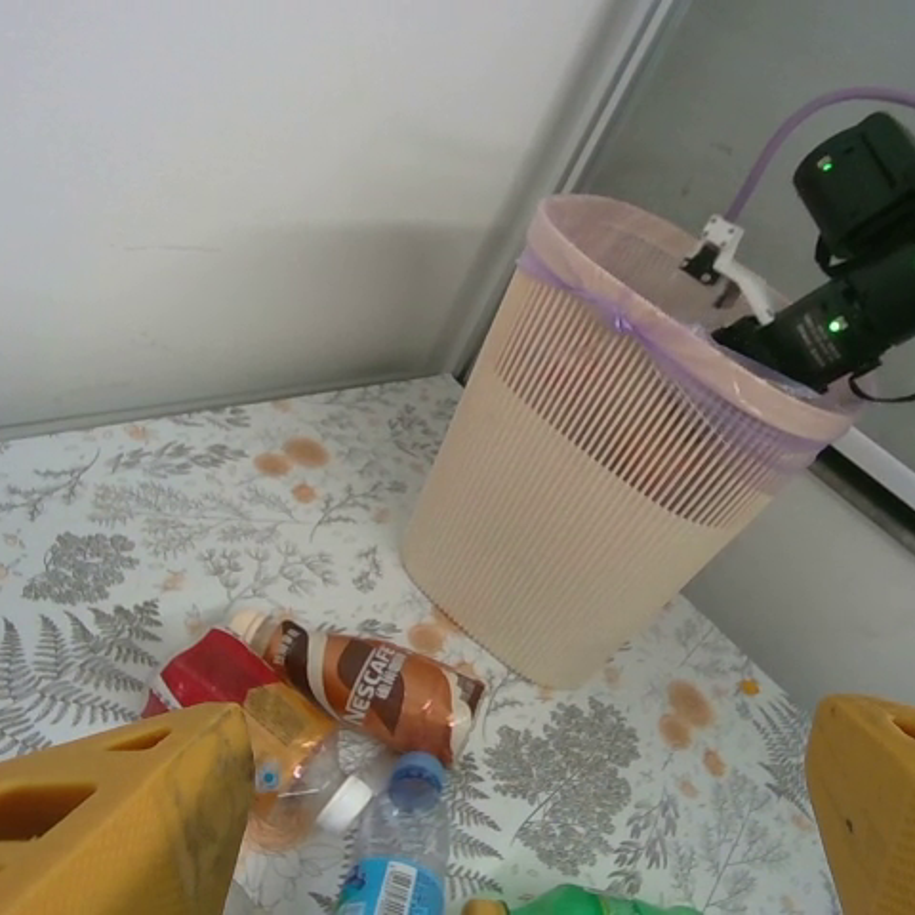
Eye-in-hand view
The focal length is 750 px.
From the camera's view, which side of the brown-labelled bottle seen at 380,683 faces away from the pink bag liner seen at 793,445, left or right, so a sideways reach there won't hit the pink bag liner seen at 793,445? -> left
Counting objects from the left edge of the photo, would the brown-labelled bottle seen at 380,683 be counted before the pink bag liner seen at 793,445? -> yes
